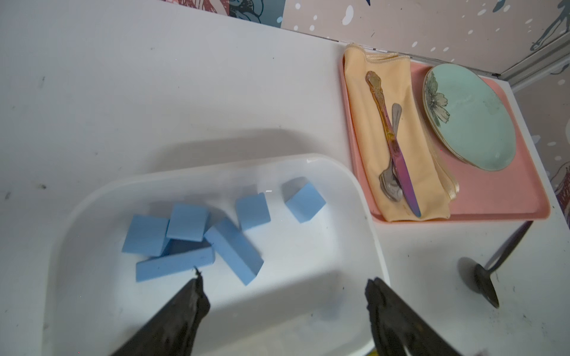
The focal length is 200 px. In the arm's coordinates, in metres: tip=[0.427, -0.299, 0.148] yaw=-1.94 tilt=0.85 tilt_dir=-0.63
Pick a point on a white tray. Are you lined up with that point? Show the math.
White tray: pixel (299, 312)
Spot straight below the gripper: (252, 269)
Gap right in the image ≈ 0.056 m
Gap up in the image ≈ -0.043 m
Image right, in the arm's axes = (cos(yaw), sin(yaw)) = (cos(-1.94), sin(-1.94)) = (-0.361, -0.933)
Image up, in the arm's axes = (-sin(yaw), cos(yaw)) = (0.933, -0.361)
Move = gap right · image right + gap up · image up = 0.056 · (-0.361, -0.933) + (-0.043) · (0.933, -0.361) = (-0.060, -0.037) m
New position = tip + move = (0.427, -0.299) + (-0.060, -0.037) = (0.367, -0.336) m
Length of the move = √((-0.060)² + (-0.037)²) = 0.070 m
Lined up (within 0.02 m)? 0.070 ≥ 0.02, so no
